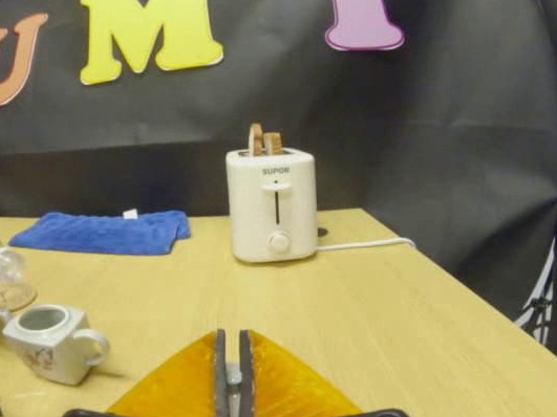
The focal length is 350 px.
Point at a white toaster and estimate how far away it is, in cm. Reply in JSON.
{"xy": [272, 204], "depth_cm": 47.1}
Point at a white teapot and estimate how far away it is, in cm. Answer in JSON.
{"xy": [49, 337], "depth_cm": 21.2}
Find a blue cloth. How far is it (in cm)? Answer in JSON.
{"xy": [102, 232], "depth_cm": 64.3}
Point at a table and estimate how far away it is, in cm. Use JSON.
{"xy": [401, 324], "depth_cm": 29.2}
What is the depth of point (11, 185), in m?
0.89
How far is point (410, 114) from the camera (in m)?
0.62
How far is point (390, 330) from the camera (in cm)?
28.5
